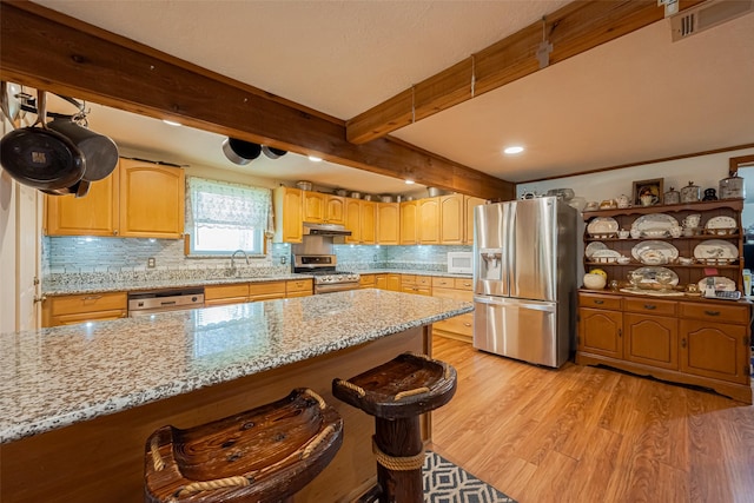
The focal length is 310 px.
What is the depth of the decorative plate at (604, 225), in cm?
360.7
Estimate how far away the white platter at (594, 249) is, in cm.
375.2
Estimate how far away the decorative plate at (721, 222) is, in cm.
294.1
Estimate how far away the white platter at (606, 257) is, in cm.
359.8
